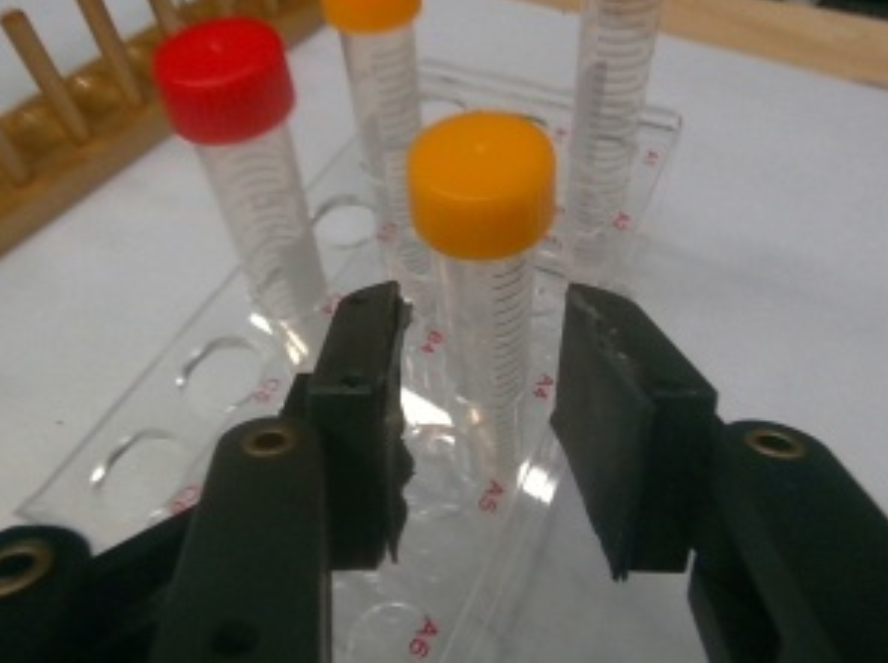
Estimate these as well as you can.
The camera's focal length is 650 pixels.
<question>To get the orange-capped tube at (482, 156) sliding away from the red screw cap at (222, 76), which side of it do I hit, left or right, camera view?</question>
<answer>left</answer>
<question>Panning which way, right or left, would be a mistake if you want the red screw cap at (222, 76) centred in the shot?</question>
<answer>right</answer>
